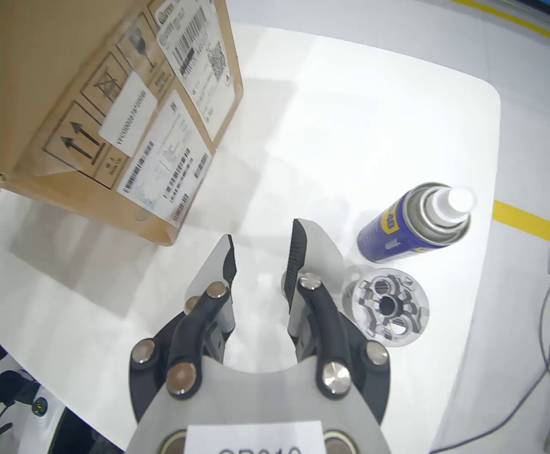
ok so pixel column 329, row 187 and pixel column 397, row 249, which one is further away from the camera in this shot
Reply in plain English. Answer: Of pixel column 329, row 187 and pixel column 397, row 249, the one sitting further away is pixel column 329, row 187.
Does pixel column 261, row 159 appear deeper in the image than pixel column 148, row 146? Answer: Yes
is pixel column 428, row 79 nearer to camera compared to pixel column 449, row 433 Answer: No
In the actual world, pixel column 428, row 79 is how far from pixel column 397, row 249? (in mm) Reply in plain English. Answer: The 3D distance between pixel column 428, row 79 and pixel column 397, row 249 comes to 273 millimetres.
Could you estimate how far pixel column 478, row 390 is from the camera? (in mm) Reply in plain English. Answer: The scene depth at pixel column 478, row 390 is 182 millimetres.
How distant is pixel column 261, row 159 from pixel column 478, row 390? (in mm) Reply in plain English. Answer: distance from pixel column 478, row 390 to pixel column 261, row 159 is roughly 335 millimetres
